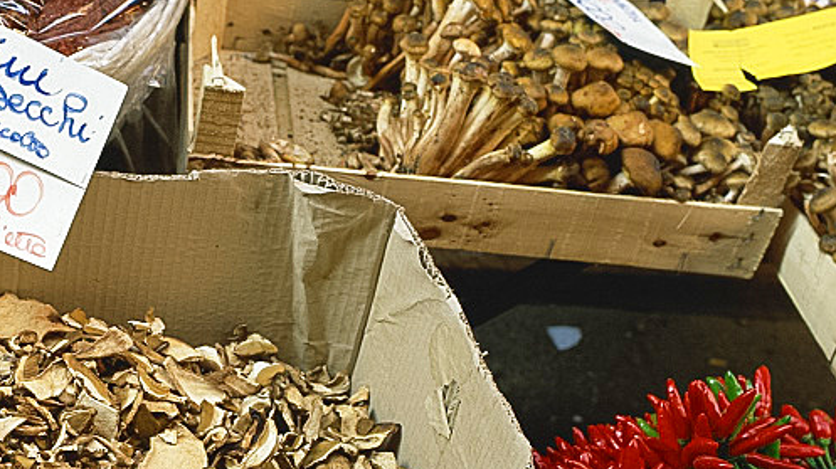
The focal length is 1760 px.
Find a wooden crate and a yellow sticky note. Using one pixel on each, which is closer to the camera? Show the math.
Wooden crate: at (446, 195), depth ~ 108.9 cm
Yellow sticky note: at (786, 46), depth ~ 126.7 cm
Depths: 108.9 < 126.7
Closer to the camera: wooden crate
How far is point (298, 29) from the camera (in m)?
1.285
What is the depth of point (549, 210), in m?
1.099
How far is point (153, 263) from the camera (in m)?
0.986
